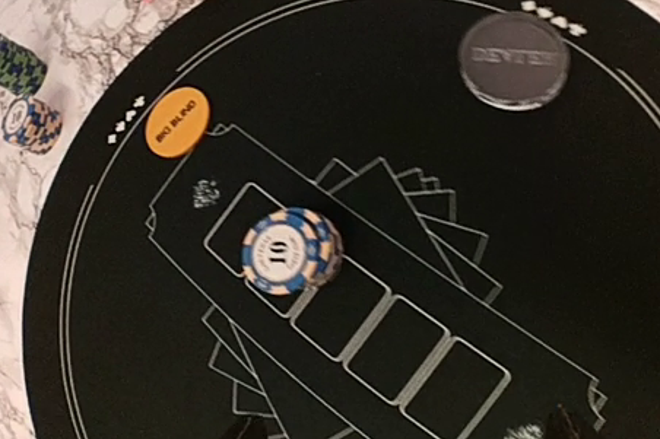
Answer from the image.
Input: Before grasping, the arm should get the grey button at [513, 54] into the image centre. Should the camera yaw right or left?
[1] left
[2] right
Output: [2] right
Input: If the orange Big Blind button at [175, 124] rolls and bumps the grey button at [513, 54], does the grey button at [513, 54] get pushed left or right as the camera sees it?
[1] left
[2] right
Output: [2] right
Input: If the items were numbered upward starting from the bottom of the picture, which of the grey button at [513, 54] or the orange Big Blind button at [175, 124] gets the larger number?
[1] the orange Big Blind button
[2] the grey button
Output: [2] the grey button
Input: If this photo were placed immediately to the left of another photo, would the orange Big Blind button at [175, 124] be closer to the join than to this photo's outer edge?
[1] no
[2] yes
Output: [1] no
